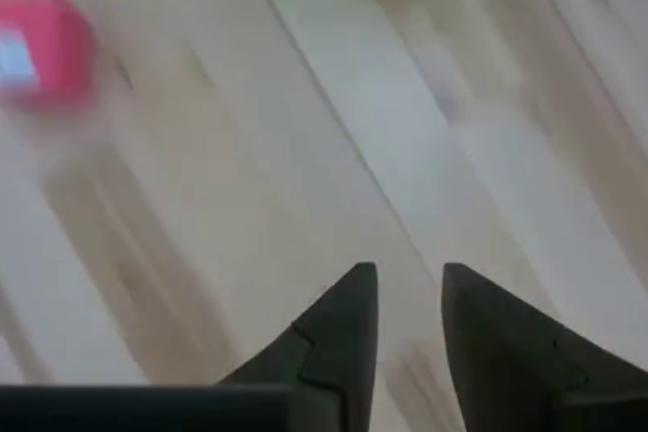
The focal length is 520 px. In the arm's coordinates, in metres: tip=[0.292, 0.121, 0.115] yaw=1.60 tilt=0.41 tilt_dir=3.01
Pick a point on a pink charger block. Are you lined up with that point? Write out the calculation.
Pink charger block: at (35, 31)
Going straight down, the gripper lands at: (365, 246)
Offset right in the image ≈ -0.136 m
Offset up in the image ≈ 0.087 m
Image right, in the arm's axes = (cos(yaw), sin(yaw)) = (cos(1.60), sin(1.60)) = (-0.029, 1.000)
Image up, in the arm's axes = (-sin(yaw), cos(yaw)) = (-1.000, -0.029)
Move = offset right × image right + offset up × image up = -0.136 × (-0.029, 1.000) + 0.087 × (-1.000, -0.029) = (-0.083, -0.139) m
New position = tip + move = (0.292, 0.121) + (-0.083, -0.139) = (0.209, -0.018) m
Distance to move = √((-0.083)² + (-0.139)²) = 0.162 m
Lined up (within 0.02 m)? 0.162 ≥ 0.02, so no
